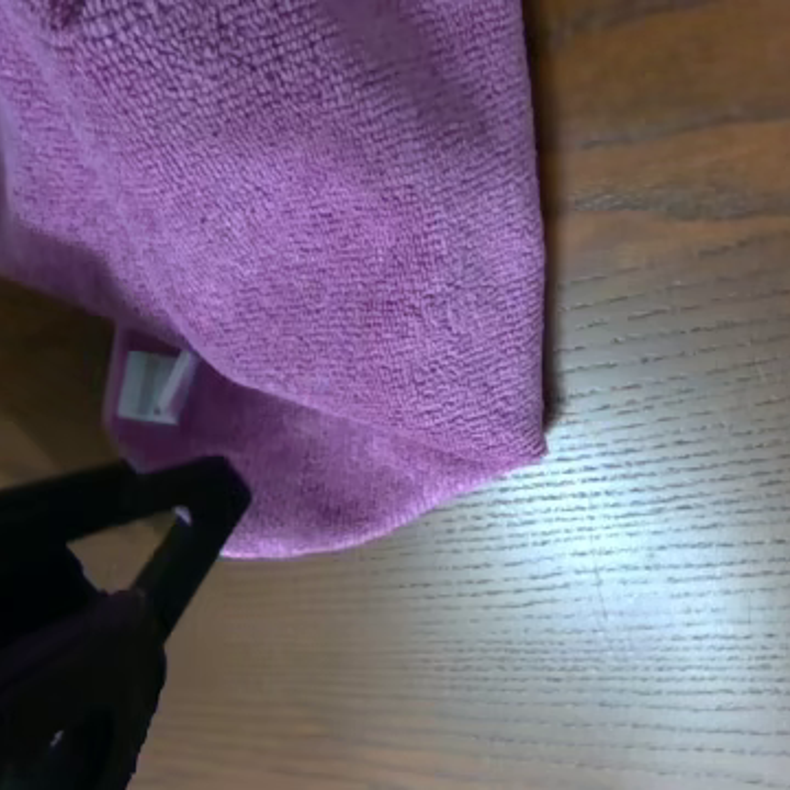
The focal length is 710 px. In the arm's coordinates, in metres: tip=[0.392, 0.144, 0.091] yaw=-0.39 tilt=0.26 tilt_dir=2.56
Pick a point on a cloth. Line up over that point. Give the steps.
Cloth: pixel (233, 167)
Spot straight below the gripper: (597, 387)
Offset right in the picture ≈ -0.079 m
Offset up in the picture ≈ 0.055 m
Picture right, in the arm's axes = (cos(yaw), sin(yaw)) = (cos(-0.39), sin(-0.39)) = (0.925, -0.380)
Picture up, in the arm's axes = (-sin(yaw), cos(yaw)) = (0.380, 0.925)
Move = offset right · picture right + offset up · picture up = -0.079 · (0.925, -0.380) + 0.055 · (0.380, 0.925) = (-0.052, 0.081) m
Target = tip + move = (0.392, 0.144) + (-0.052, 0.081) = (0.340, 0.225) m
Distance to move = √((-0.052)² + 0.081²) = 0.096 m
Lined up already (within 0.02 m)? 0.096 ≥ 0.02, so no
